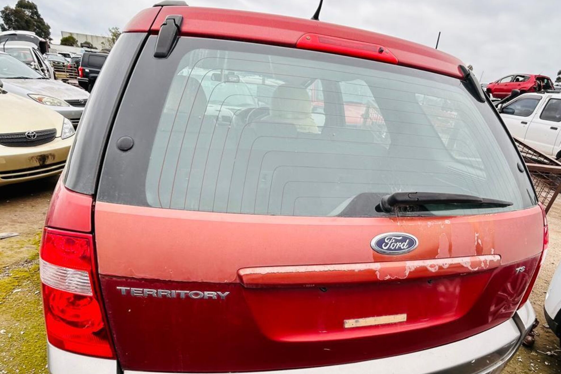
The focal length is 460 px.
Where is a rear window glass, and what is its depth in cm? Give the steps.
Position in the image: (299, 136)
Edges: (117, 125), (513, 150)
Apparent size = √((513 - 117)² + (150 - 125)²) = 397 px
Actual size ≈ 139.7 cm
Depth = focal length × actual size / apparent size = 460 × 139.7 / 397 = 161.9 cm
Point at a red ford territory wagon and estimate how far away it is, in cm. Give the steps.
Position in the image: (281, 241)
Edges: (44, 293), (532, 190)
Apparent size = √((532 - 44)² + (293 - 190)²) = 499 px
Actual size ≈ 168.1 cm
Depth = focal length × actual size / apparent size = 460 × 168.1 / 499 = 155.0 cm
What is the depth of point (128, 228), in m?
1.365
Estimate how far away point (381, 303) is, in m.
1.595
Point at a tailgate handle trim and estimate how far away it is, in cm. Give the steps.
Position in the image: (364, 270)
Edges: (240, 280), (501, 263)
Apparent size = √((501 - 240)² + (280 - 263)²) = 262 px
Actual size ≈ 85.2 cm
Depth = focal length × actual size / apparent size = 460 × 85.2 / 262 = 149.6 cm
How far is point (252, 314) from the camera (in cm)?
146.4
